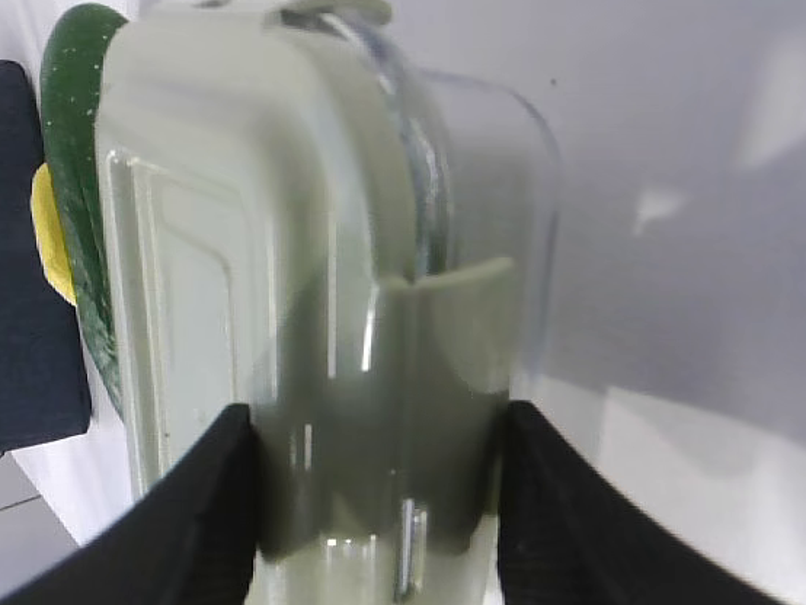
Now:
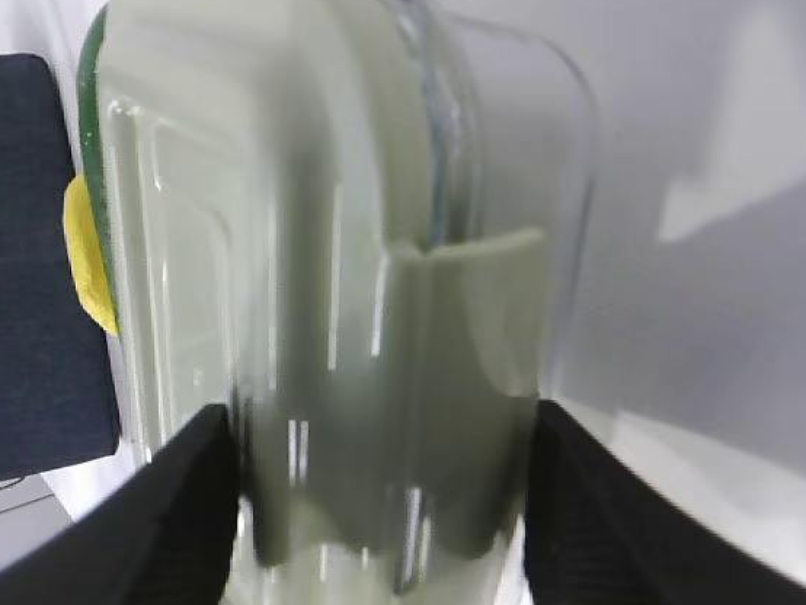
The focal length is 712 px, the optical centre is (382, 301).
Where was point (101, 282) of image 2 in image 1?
[62, 257]
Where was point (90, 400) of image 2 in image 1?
[63, 381]
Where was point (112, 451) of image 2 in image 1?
[84, 430]
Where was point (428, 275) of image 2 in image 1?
moved
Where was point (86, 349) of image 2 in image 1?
[60, 332]
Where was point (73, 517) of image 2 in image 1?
[53, 506]
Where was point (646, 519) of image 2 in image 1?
on the gripper
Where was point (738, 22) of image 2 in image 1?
[503, 12]
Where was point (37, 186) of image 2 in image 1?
[13, 181]
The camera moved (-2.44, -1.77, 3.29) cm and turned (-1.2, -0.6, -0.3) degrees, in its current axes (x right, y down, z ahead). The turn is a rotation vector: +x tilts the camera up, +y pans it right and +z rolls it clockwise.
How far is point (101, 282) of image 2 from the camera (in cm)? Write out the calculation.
Match in image 1: (62, 257)
Lens distortion: small
Without the rotation = (62, 257) rotated by (1.2, 0.6, 0.3) degrees = (71, 241)
Parallax in y = 241 - 282 = -41 px
Pixels from centre = 241 - 301 = -60 px
Depth = (focal length * move down - pixels from centre * move ahead) / parallax = (712 * (-1.77) - (-60) * 3.29) / (-41) = (-1260.24 - (-197.4)) / (-41) = -1062.84 / (-41) = 25.9 cm
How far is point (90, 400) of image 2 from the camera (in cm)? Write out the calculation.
Match in image 1: (63, 381)
Lens distortion: small
Without the rotation = (63, 381) rotated by (1.2, 0.6, 0.3) degrees = (72, 364)
Parallax in y = 364 - 400 = -36 px
Pixels from centre = 364 - 301 = 63 px
Depth = (focal length * move down - pixels from centre * move ahead) / parallax = (712 * (-1.77) - 63 * 3.29) / (-36) = (-1260.24 - 207.27) / (-36) = -1467.51 / (-36) = 40.8 cm
